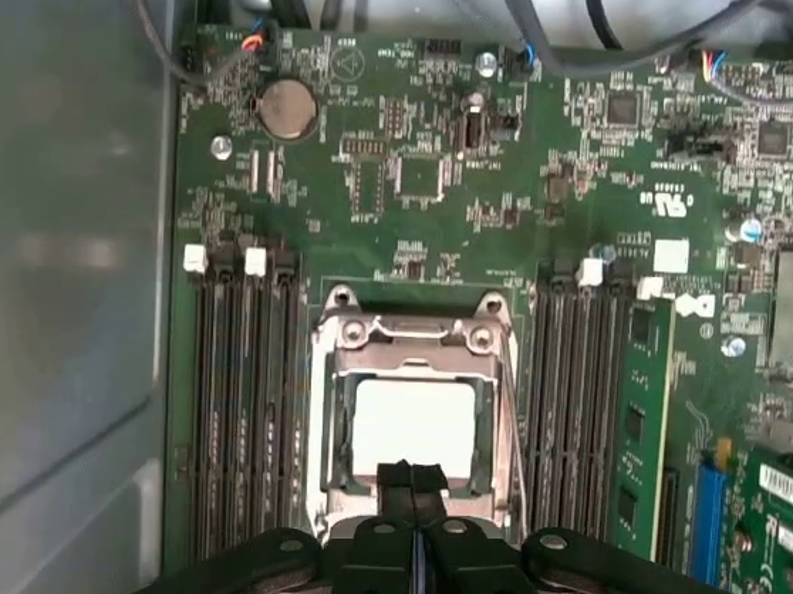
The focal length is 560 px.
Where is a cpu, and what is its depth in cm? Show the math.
Pixel: (411, 422)
Endpoints: (353, 427), (475, 431)
Size in the image = sqrt((475 - 353)^2 + (431 - 427)^2) = 122 px
Actual size: about 4.5 cm
Distance = focal length * actual size / size in the image = 560 * 4.5 / 122 = 20.7 cm
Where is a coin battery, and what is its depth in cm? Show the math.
Pixel: (283, 108)
Endpoints: (265, 87), (309, 131)
Size in the image = sqrt((309 - 265)^2 + (131 - 87)^2) = 62 px
Actual size: about 2.2 cm
Distance = focal length * actual size / size in the image = 560 * 2.2 / 62 = 19.9 cm
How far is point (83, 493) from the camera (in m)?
0.152
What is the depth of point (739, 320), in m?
0.214
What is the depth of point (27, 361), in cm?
12.4
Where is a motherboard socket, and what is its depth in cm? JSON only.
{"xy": [408, 337], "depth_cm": 20.5}
